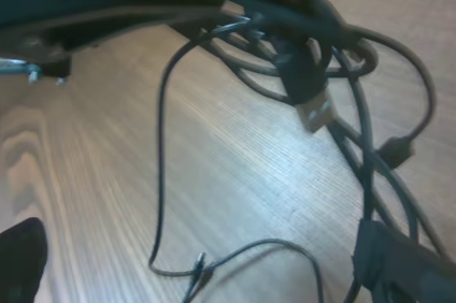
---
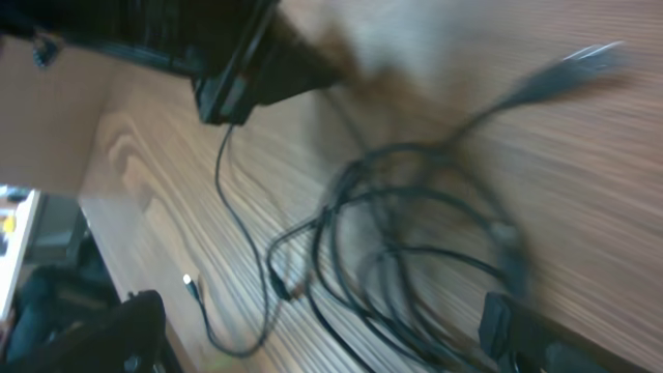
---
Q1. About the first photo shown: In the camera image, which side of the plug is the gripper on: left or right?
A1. Left.

